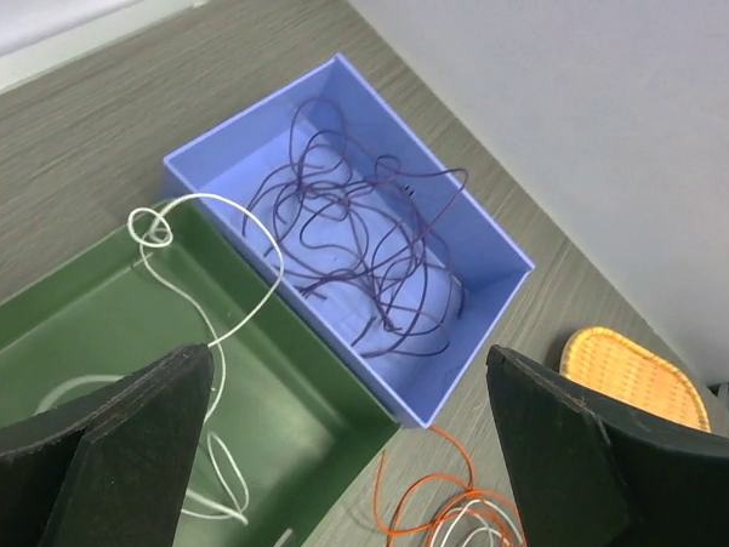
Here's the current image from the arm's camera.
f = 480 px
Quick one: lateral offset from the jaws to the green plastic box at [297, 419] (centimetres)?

From here, 3.9 cm to the left.

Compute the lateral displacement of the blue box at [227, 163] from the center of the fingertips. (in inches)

3.6 in to the left.

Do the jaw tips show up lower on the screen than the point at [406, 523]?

No.

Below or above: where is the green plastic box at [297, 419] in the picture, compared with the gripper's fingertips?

The green plastic box at [297, 419] appears below the gripper's fingertips in the picture.

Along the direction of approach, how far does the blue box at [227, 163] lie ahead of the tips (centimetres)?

The blue box at [227, 163]: 21.8 cm.

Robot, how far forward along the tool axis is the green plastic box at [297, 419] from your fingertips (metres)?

Roughly 0.063 m.

